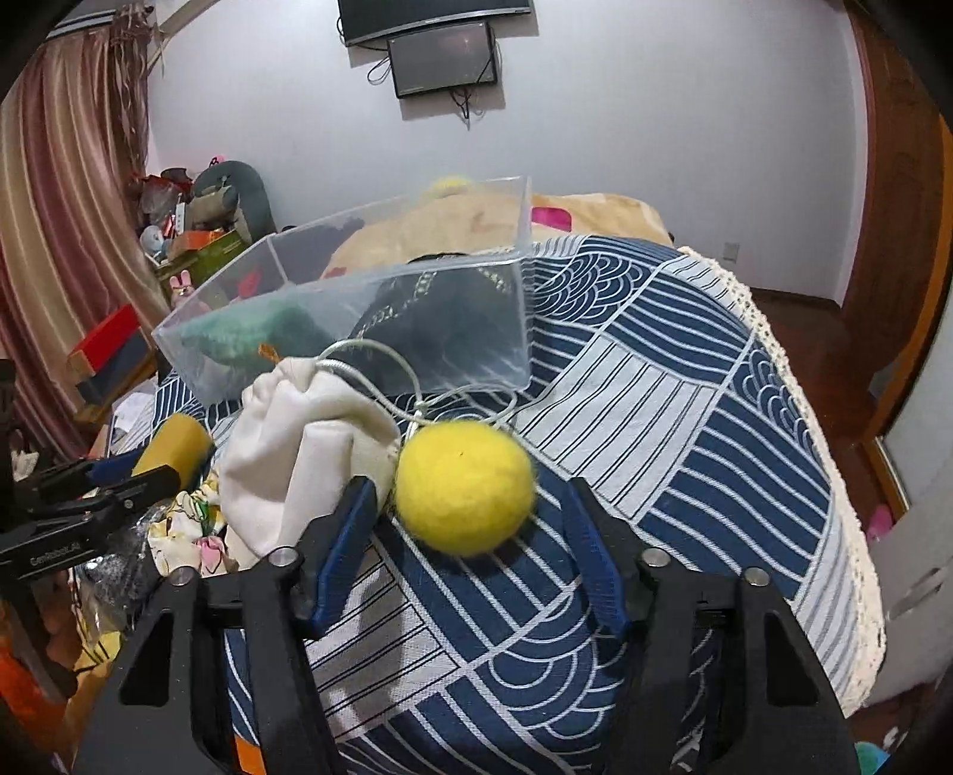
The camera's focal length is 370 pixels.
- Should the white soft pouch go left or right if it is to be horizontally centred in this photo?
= right
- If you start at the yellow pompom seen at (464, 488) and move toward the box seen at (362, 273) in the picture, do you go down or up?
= up
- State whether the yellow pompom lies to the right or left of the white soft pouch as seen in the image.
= right
